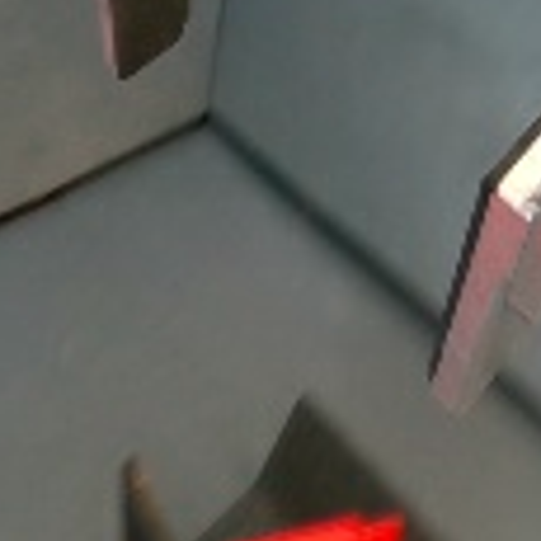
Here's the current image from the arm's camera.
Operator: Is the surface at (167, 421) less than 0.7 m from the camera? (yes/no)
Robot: yes
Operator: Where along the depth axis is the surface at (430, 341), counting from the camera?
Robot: approximately 0.431 m
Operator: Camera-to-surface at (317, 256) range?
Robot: approximately 0.464 m
